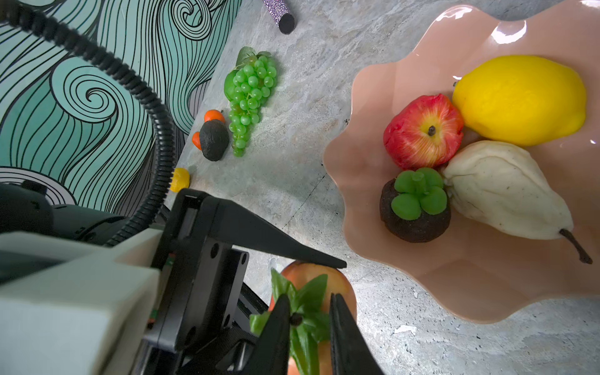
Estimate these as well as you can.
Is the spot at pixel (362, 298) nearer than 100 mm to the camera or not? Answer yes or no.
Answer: No
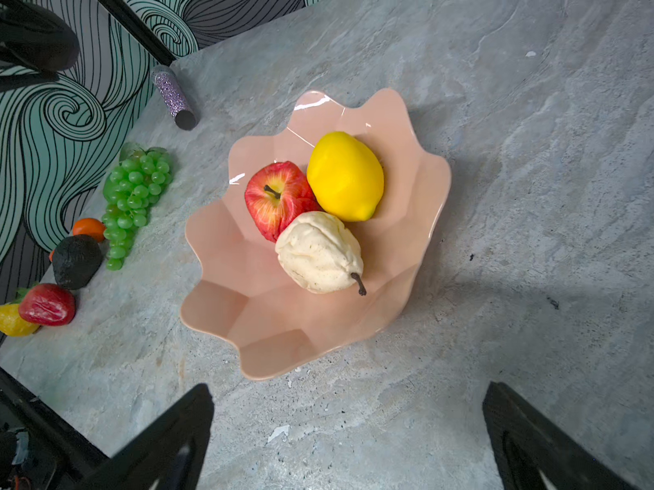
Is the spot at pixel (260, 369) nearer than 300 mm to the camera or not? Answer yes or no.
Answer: Yes
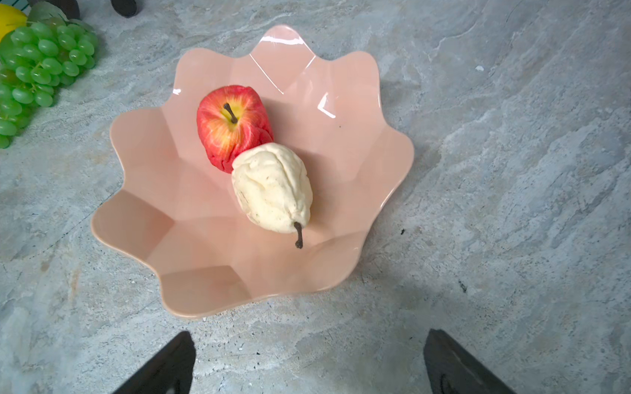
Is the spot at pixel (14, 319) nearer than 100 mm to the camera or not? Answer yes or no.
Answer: No
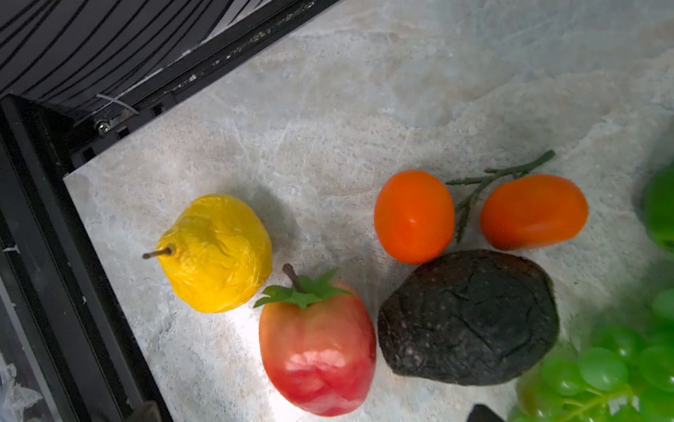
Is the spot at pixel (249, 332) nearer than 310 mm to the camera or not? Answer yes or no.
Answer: Yes
